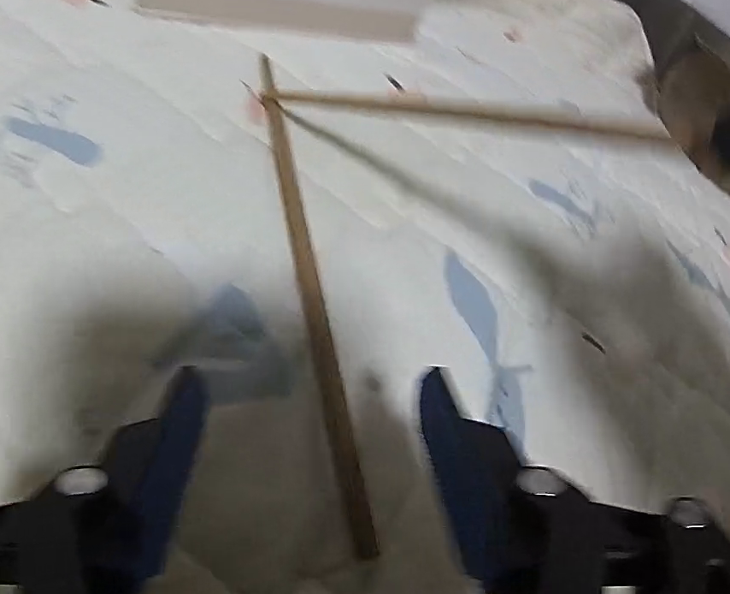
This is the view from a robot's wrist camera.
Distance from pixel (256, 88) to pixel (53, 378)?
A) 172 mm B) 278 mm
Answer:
A)
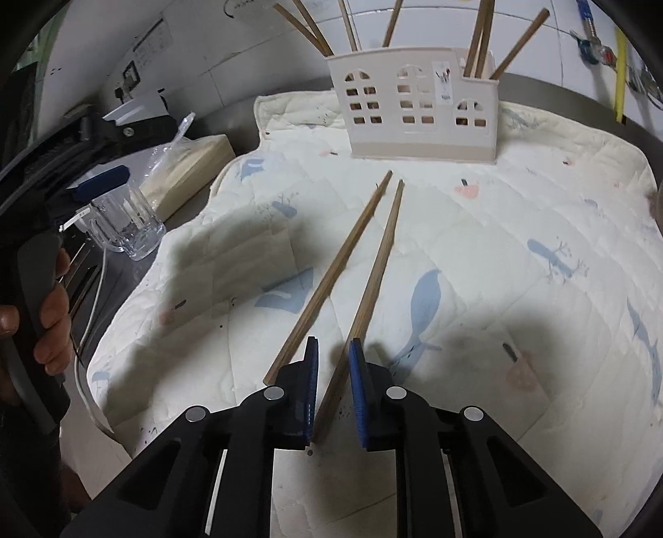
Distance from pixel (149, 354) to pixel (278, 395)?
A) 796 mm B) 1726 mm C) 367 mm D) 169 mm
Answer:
D)
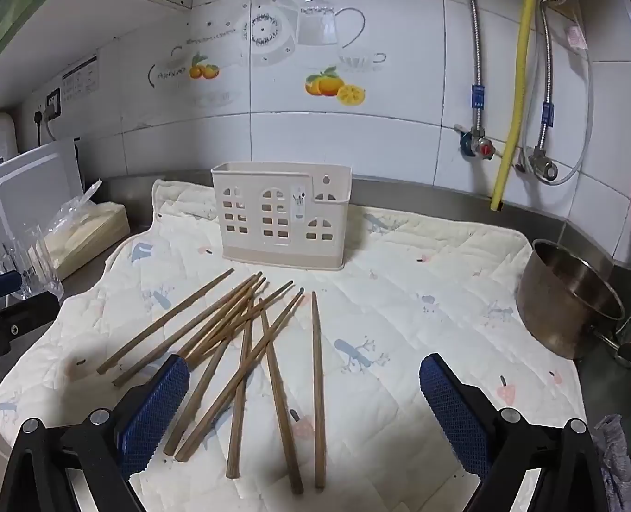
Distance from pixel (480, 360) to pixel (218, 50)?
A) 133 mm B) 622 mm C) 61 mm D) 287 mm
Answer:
B)
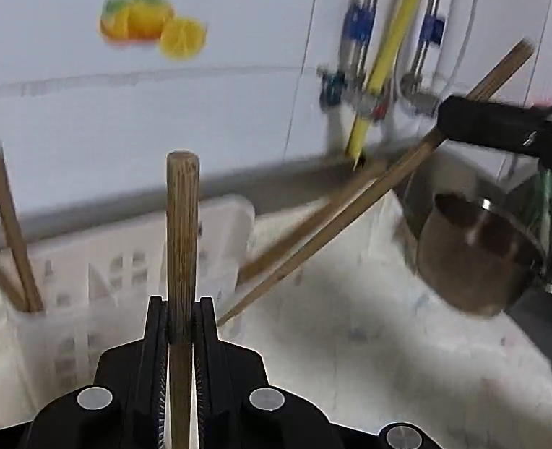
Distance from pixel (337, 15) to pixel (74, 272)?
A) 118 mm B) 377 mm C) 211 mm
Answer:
B)
